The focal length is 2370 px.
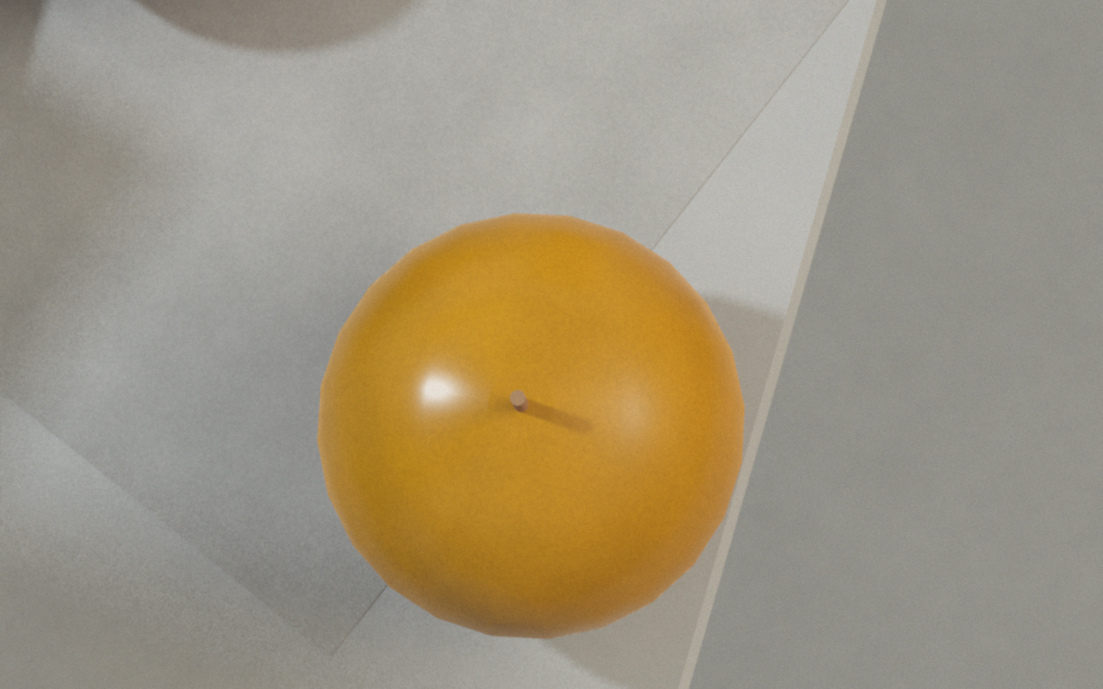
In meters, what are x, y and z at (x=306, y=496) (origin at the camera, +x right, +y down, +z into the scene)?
(-0.048, 0.030, 0.465)

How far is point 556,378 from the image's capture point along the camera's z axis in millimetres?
395

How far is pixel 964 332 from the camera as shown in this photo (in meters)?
1.394

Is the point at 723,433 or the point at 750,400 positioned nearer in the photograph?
the point at 723,433

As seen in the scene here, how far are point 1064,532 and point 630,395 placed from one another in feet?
3.362

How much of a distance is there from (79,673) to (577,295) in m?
0.135

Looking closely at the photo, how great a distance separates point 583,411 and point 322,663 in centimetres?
9.7

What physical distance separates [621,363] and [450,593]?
5.0cm

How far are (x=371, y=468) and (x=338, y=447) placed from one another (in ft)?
0.035

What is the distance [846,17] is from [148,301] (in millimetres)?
150

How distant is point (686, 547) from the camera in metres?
0.411

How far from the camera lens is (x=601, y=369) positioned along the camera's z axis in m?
0.396

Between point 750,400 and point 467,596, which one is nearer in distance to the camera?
point 467,596

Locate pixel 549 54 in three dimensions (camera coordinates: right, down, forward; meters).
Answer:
(0.000, -0.058, 0.475)

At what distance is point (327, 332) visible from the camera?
46.9cm

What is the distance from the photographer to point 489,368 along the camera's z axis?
39.6cm

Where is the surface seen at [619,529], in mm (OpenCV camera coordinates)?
(11, 31, 399)

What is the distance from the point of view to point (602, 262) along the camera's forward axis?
0.408 metres

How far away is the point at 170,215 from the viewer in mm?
473

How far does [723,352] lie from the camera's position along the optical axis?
0.416 meters
